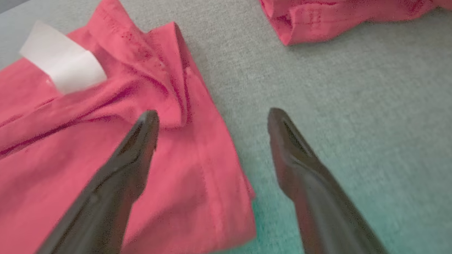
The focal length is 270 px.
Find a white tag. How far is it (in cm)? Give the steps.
Position in the image: (55, 54)
Edges: (47, 74), (77, 44)
Size in pixels = √((77 − 47)² + (74 − 44)²) = 42 px
Real size ≈ 2.4 cm
Distance from the camera = focal length × real size / size in pixels = 270 × 2.4 / 42 = 15.4 cm
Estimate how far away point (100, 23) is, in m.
0.161
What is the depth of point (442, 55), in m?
0.140
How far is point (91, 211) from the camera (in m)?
0.066
